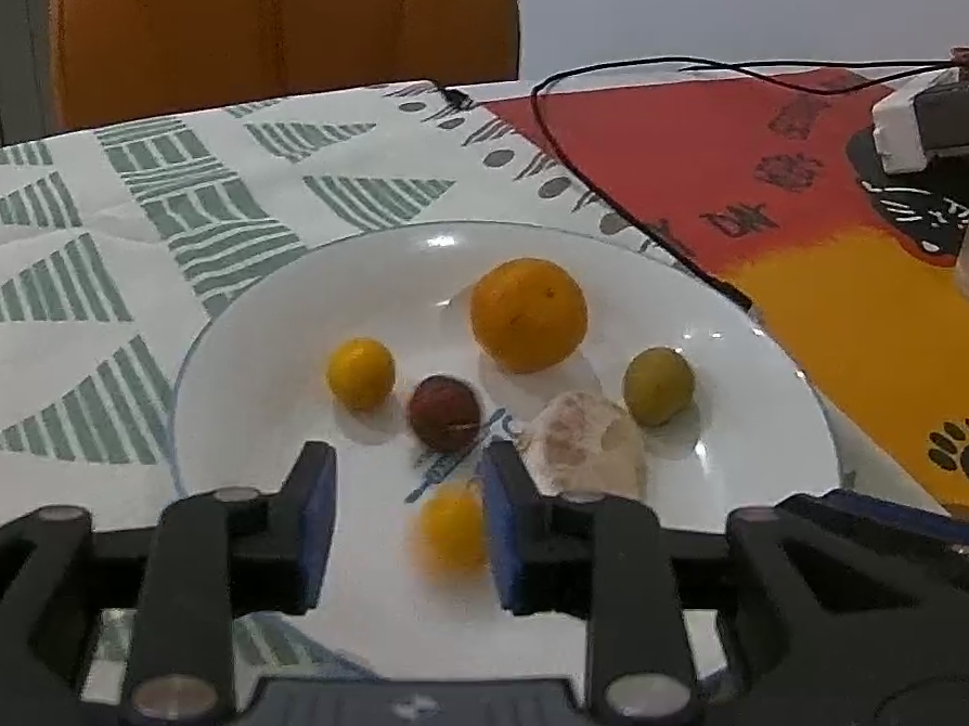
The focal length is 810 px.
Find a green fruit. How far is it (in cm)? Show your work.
Pixel: (657, 383)
Edge pixels: (626, 406), (691, 366)
Span in pixels = √((691 − 626)² + (406 − 366)²) = 76 px
Real span ≈ 2.7 cm
Depth = focal length × real span / span in pixels = 810 × 2.7 / 76 = 28.8 cm
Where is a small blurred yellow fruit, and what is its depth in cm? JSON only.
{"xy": [450, 526], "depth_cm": 22.0}
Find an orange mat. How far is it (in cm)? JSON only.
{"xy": [887, 349], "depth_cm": 34.0}
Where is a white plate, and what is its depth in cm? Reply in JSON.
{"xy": [769, 371], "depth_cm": 26.2}
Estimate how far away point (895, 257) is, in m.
0.415
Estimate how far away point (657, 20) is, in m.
1.015
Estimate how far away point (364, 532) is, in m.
0.232
